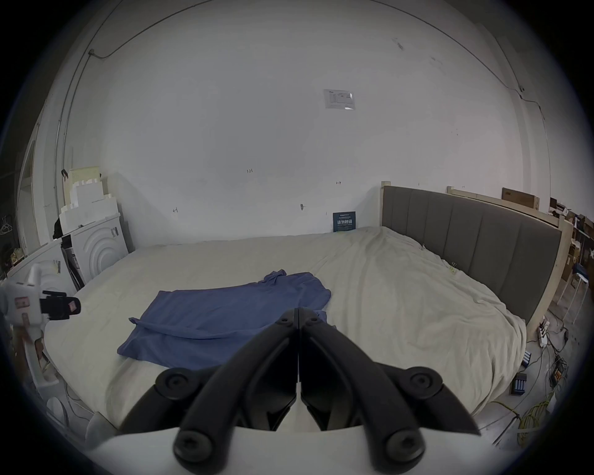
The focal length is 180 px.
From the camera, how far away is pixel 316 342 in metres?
0.073

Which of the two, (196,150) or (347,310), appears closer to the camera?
(347,310)

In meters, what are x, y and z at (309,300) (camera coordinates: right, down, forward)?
(0.039, 0.189, 0.507)

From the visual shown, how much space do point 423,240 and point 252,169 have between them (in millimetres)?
1117

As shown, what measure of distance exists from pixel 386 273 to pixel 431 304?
0.702ft

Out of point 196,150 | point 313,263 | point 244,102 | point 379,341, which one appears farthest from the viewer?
point 196,150

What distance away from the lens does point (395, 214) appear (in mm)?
988

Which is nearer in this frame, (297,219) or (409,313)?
(409,313)

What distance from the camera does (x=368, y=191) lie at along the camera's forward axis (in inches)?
47.93

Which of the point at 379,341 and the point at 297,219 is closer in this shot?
the point at 379,341

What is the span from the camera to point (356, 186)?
3.943 ft

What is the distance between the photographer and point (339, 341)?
71mm

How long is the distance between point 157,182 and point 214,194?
54.6 centimetres

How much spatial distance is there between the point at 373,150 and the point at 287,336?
1.380 metres

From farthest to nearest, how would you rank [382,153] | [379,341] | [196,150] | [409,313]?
[382,153], [196,150], [409,313], [379,341]

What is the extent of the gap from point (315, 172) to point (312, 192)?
14.6 centimetres

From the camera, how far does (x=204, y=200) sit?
115.3cm

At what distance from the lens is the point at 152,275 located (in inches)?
26.86

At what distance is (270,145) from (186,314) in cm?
108.9

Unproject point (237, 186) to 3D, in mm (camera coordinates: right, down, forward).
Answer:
(-417, -359, 1146)

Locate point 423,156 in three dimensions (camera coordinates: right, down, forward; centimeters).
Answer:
(107.0, -68.8, 113.3)

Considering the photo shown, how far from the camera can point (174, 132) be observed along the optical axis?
0.967 m

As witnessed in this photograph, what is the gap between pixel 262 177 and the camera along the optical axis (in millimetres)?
1143
